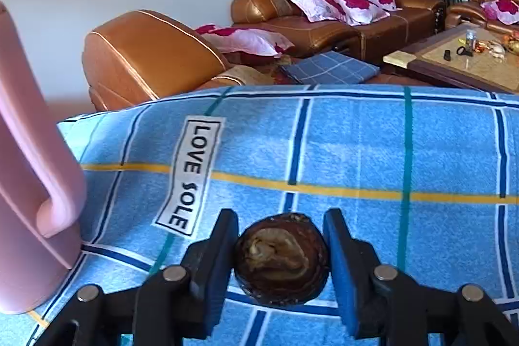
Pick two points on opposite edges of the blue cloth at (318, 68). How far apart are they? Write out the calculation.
True size ≈ 42.7 cm
Endpoints: (282, 68), (378, 68)
Apparent size = 378 - 282 = 96 px
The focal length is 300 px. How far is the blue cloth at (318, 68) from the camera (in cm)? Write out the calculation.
Depth = focal length × true size / apparent size = 300 × 42.7 / 96 = 133.4 cm
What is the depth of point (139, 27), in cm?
90.0
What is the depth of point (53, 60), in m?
1.481
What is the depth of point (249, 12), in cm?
208.9
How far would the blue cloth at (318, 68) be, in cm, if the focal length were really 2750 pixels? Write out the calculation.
Depth = focal length × true size / apparent size = 2750 × 42.7 / 96 = 1223.2 cm
